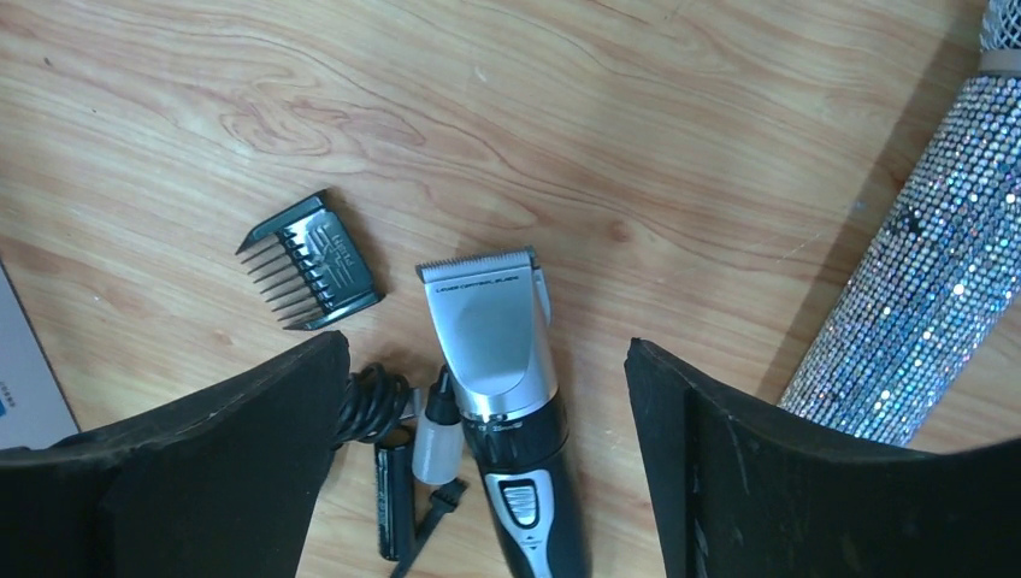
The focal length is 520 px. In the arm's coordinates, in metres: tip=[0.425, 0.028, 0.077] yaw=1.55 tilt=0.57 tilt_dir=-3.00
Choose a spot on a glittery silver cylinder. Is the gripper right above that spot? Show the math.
Glittery silver cylinder: at (933, 285)
Spot straight below the gripper: (498, 310)
Gap right in the image ≈ 0.129 m
Gap up in the image ≈ 0.016 m
Image right, in the arm's axes = (cos(yaw), sin(yaw)) = (cos(1.55), sin(1.55)) = (0.021, 1.000)
Image up, in the arm's axes = (-sin(yaw), cos(yaw)) = (-1.000, 0.021)
Move = gap right × image right + gap up × image up = 0.129 × (0.021, 1.000) + 0.016 × (-1.000, 0.021) = (-0.013, 0.129) m
Goal = tip + move = (0.425, 0.028) + (-0.013, 0.129) = (0.412, 0.157) m
Length of the move = √((-0.013)² + 0.129²) = 0.130 m
Lined up (within 0.02 m)? 0.130 ≥ 0.02, so no
